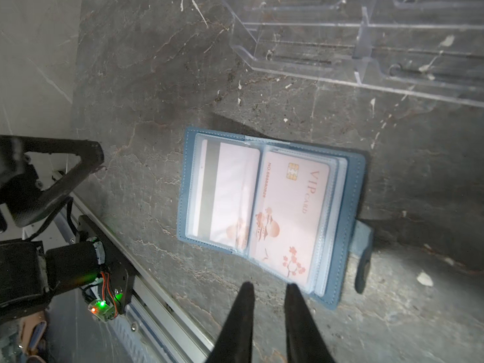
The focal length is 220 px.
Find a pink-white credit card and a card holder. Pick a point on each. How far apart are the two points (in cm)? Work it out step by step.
Pink-white credit card: pixel (293, 180), depth ≈ 16.8 cm
Card holder: pixel (269, 196), depth ≈ 18.0 cm
Gap in the image plane ≈ 2.3 cm
Depth gap = 18.0 − 16.8 = 1.2 cm
Distance = √(gap in the image plane² + depth gap²) = √(2.3² + 1.2²) = 2.6 cm
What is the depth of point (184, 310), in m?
0.256
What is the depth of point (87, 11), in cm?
41.5
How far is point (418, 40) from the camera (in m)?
0.132
